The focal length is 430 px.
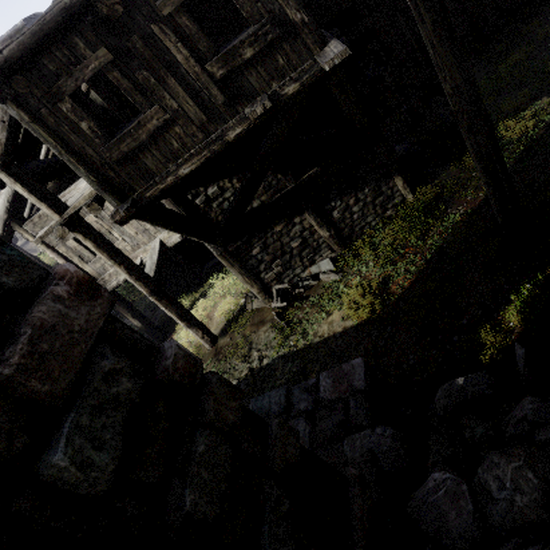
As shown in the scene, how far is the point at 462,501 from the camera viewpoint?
4.67m

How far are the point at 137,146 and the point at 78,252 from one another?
740 cm

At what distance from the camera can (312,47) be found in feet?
22.6

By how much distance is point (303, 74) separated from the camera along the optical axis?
7.08 m

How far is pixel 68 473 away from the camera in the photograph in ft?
7.65

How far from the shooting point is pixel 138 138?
7541mm

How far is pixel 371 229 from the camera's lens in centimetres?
1163

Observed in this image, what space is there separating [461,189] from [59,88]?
8498mm

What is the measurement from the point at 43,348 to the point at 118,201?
6.17 m

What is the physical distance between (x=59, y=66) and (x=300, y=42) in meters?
3.85

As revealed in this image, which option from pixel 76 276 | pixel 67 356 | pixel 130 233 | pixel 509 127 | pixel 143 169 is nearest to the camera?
pixel 67 356

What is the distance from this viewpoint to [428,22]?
16.6ft

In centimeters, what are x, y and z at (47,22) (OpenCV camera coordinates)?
(-336, -380, 646)

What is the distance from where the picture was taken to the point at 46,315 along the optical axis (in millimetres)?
2540

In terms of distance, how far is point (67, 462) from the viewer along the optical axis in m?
2.34

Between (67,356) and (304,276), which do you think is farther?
(304,276)

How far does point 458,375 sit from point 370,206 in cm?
569

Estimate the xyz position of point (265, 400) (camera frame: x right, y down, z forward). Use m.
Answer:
(-0.09, 2.13, 7.90)

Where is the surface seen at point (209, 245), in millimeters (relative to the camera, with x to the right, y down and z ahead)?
(-1607, -815, 11324)

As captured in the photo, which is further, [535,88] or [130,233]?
[130,233]

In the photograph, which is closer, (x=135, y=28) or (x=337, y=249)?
(x=135, y=28)

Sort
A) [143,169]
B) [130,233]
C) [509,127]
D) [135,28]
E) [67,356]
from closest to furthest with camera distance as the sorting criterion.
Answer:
[67,356]
[135,28]
[143,169]
[509,127]
[130,233]

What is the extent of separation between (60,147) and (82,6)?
2.30 meters
